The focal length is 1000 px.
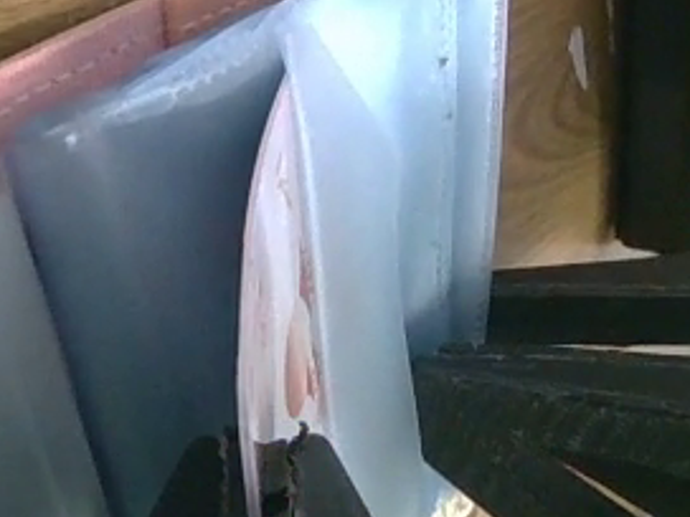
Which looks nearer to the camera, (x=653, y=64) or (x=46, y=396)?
(x=46, y=396)

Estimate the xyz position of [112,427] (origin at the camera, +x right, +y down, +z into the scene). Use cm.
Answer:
(-2.1, 1.5, 9.0)

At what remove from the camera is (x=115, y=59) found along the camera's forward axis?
0.091 meters

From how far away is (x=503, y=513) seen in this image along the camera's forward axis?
147 mm

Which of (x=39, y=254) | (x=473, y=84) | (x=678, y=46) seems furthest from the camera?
(x=678, y=46)

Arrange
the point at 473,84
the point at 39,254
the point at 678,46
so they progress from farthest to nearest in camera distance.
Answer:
the point at 678,46, the point at 473,84, the point at 39,254

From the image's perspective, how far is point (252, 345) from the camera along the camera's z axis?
94 millimetres

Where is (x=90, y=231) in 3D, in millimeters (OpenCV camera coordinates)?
(-21, -2, 82)

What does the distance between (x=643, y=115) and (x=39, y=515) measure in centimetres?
24.2

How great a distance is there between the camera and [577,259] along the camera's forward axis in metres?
0.272

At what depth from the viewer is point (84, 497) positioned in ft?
0.298

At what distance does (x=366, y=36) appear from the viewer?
11.0 centimetres

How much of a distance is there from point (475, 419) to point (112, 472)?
61mm

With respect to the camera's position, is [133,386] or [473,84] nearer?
[133,386]

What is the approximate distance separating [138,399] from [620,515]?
8.6 cm

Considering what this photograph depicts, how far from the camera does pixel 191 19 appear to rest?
4.02 inches

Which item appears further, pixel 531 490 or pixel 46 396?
pixel 531 490

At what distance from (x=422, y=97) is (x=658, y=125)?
0.607 ft

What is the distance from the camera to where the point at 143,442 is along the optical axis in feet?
0.302

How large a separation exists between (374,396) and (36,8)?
2.54 inches

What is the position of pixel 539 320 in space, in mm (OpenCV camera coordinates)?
(28, 9, 153)

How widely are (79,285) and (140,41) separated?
0.026m

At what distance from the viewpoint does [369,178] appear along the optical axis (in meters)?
0.116
